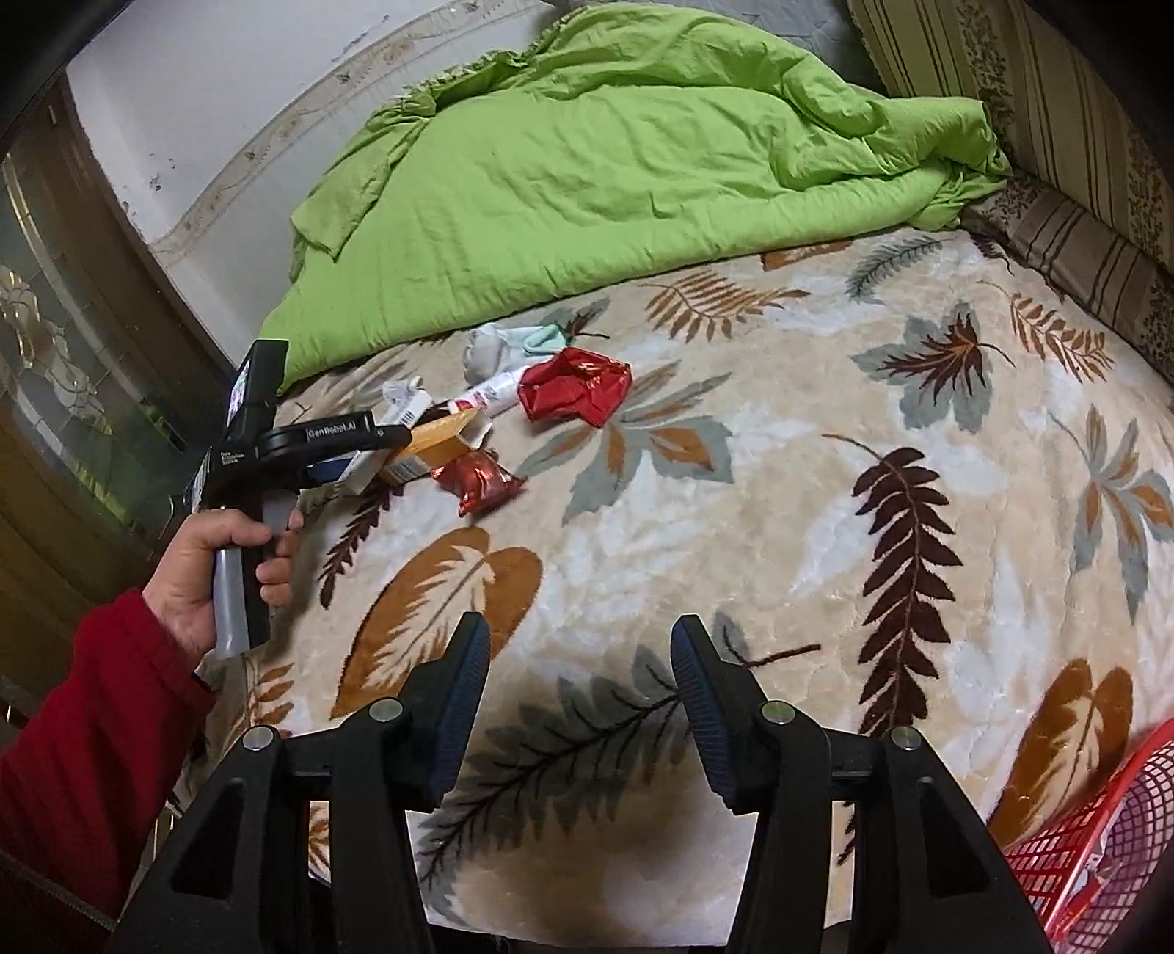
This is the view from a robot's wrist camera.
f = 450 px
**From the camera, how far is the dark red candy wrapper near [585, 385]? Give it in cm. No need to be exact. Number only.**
33

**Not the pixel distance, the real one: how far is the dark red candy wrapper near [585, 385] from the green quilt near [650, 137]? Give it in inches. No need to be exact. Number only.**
17

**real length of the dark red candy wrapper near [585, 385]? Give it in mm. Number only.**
80

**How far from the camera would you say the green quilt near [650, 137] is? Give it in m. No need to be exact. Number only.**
0.45

